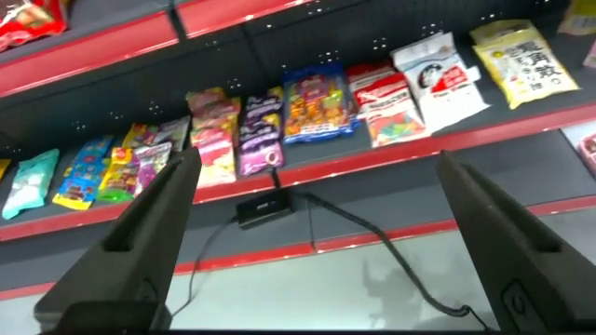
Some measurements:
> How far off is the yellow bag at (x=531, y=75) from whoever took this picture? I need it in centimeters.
65.8 cm
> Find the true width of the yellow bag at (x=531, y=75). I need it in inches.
5.5 in
